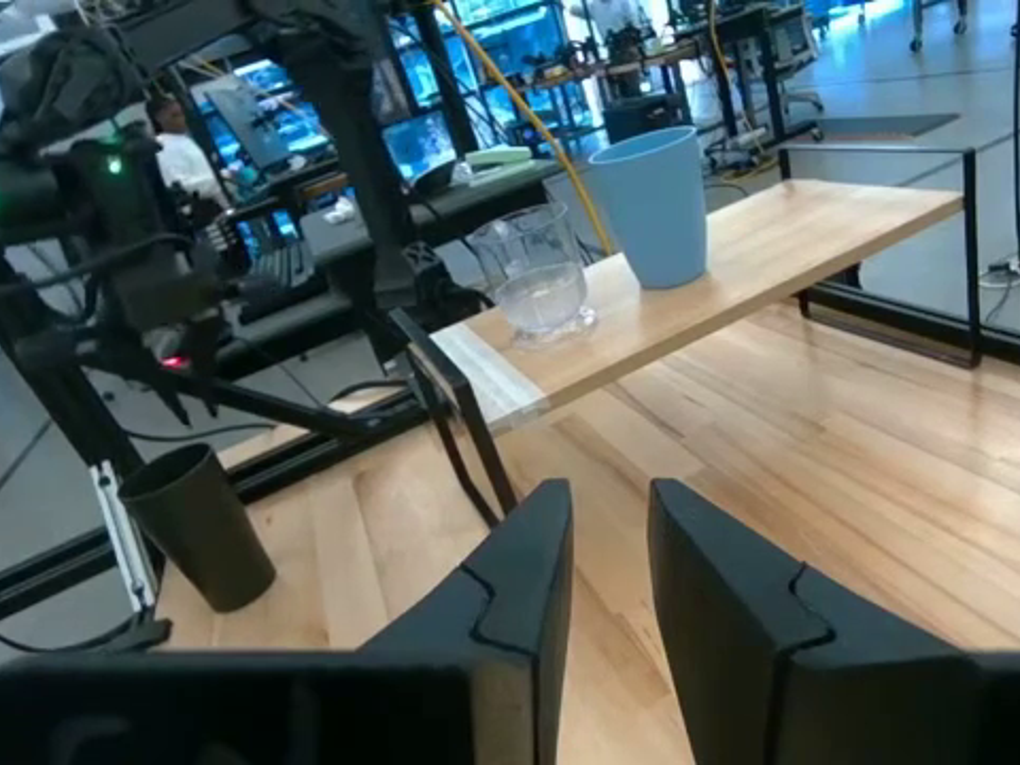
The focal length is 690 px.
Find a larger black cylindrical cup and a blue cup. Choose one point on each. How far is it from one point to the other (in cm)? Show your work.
Larger black cylindrical cup: pixel (179, 496), depth ~ 52.7 cm
Blue cup: pixel (647, 168), depth ~ 47.4 cm
Offset across the image ~ 42.3 cm
Depth offset = 52.7 - 47.4 = 5.3 cm
Total distance = sqrt(offset across the image**2 + depth offset**2) = sqrt(42.3**2 + 5.3**2) = 42.6 cm
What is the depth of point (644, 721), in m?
0.377
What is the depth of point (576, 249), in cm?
50.6
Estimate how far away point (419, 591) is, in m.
0.532
